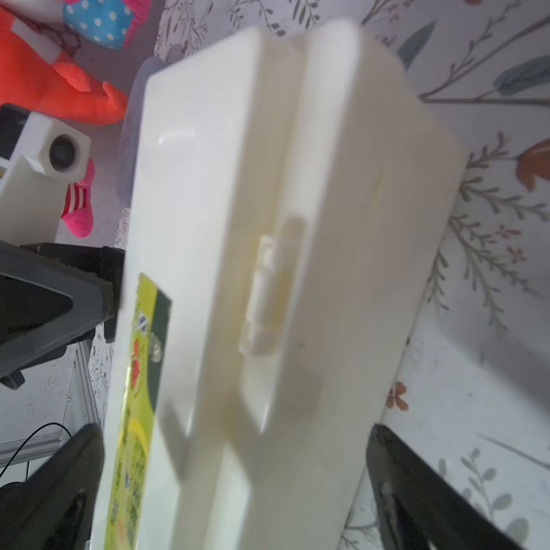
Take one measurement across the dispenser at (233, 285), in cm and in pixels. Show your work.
Real span: about 12.3 cm
Edges: (124, 273), (419, 308)
Apparent span = sqrt((419 - 124)^2 + (308 - 273)^2) = 297 px
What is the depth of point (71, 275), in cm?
13.2
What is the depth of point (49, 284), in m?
0.132
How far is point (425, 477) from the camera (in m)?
0.072
